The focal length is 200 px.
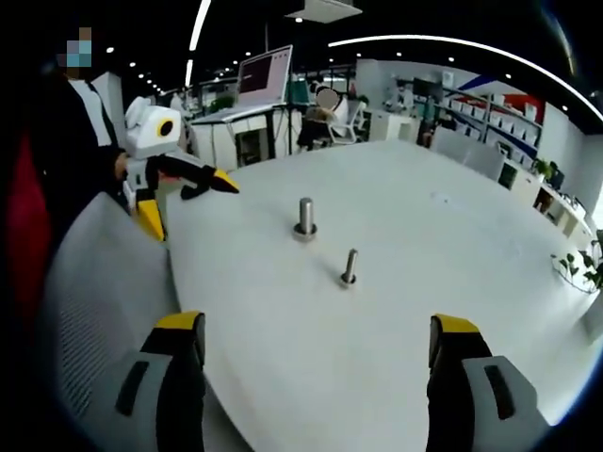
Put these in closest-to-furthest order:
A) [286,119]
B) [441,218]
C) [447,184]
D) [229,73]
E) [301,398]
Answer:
[301,398] → [441,218] → [447,184] → [286,119] → [229,73]

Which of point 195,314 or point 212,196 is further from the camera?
point 212,196

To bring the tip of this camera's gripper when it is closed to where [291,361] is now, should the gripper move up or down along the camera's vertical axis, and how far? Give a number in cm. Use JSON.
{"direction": "down", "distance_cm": 7.1}

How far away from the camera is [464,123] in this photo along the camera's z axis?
2.696 metres

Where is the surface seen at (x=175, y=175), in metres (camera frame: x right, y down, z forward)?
(-0.200, -0.081, 0.242)

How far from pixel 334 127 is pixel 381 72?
2691 mm

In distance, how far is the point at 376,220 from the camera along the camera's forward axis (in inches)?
14.21

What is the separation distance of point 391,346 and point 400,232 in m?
0.213

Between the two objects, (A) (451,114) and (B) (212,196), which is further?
(A) (451,114)

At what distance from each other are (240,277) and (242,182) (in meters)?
0.313

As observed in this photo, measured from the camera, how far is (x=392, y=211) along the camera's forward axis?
388mm

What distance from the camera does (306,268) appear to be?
270 millimetres

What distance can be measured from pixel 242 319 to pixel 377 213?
307 millimetres

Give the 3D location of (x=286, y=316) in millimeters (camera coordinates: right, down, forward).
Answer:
(-26, 99, 212)

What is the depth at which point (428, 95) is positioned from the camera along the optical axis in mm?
2475

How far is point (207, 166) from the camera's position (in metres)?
0.263

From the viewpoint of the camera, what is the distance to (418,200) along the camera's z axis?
0.432 metres

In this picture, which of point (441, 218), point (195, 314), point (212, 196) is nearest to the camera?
point (195, 314)

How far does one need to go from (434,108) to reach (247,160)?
3408 mm

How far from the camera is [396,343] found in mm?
180

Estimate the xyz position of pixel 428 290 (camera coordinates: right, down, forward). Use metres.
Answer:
(0.164, 0.084, 0.233)

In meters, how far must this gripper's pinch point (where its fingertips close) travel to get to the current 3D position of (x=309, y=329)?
0.088

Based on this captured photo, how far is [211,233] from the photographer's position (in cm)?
32.8

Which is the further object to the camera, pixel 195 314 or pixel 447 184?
pixel 447 184

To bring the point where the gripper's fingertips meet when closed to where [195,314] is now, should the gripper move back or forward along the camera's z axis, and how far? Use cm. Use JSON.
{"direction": "back", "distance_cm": 5.3}

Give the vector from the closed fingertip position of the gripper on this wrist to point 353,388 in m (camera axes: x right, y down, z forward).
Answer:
(0.039, 0.091, 0.019)

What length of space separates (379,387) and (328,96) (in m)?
2.309
